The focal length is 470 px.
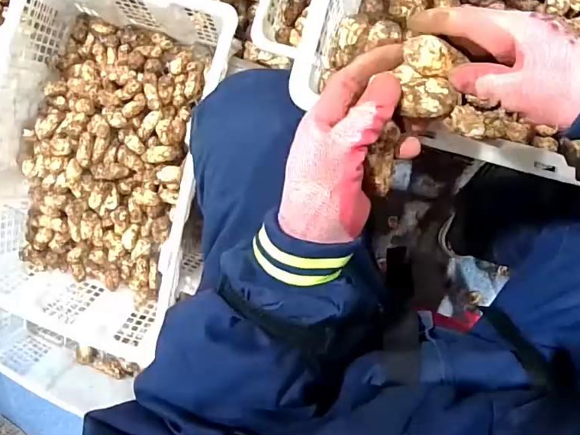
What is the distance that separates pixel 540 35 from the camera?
9.05 inches

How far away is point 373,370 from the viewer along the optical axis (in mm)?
374

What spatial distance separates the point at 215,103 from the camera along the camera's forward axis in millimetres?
419

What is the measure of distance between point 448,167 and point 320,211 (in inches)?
24.73

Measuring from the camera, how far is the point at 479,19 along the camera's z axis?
252mm

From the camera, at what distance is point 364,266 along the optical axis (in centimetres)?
47.8

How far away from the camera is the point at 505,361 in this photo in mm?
355

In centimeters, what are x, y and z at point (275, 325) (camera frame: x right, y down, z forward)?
(-1.1, 7.1, 30.7)

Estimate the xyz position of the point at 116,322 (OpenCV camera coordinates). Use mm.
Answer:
(-260, 155, 647)

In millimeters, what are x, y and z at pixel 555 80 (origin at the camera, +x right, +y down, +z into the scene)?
(150, -78, 229)

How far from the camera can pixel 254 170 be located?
394mm

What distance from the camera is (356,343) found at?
425 mm

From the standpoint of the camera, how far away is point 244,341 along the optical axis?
11.70 inches
